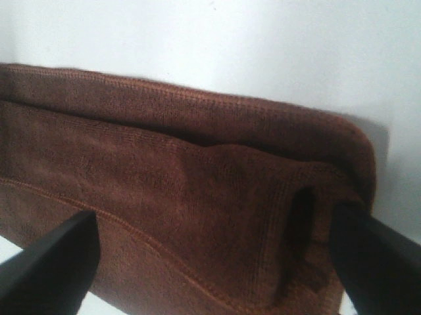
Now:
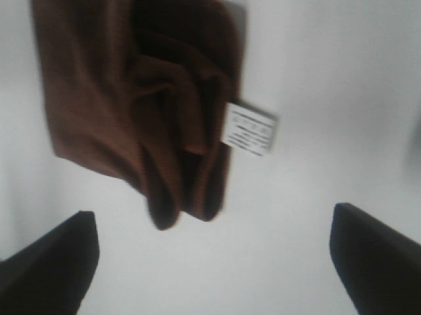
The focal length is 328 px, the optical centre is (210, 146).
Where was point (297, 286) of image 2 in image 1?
out of view
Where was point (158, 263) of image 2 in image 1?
out of view
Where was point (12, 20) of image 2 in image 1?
out of view
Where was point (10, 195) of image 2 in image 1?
out of view
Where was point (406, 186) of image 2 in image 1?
out of view
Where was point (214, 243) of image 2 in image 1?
out of view
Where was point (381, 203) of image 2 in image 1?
out of view
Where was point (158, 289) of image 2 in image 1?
out of view
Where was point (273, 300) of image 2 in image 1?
out of view
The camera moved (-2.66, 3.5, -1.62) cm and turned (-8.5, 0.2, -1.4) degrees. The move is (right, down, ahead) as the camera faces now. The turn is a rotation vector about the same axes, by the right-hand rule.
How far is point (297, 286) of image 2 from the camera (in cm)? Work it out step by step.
In image 1: out of view, so can't triangulate
Depth ≈ 20.1 cm
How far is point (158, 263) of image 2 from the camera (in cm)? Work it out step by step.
In image 1: out of view, so can't triangulate
Depth ≈ 27.1 cm
